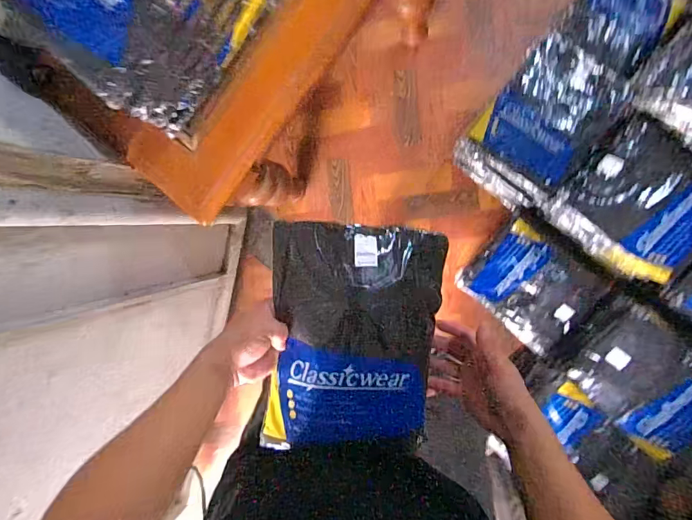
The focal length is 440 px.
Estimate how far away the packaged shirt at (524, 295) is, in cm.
107.3
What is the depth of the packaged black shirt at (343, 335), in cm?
51.3
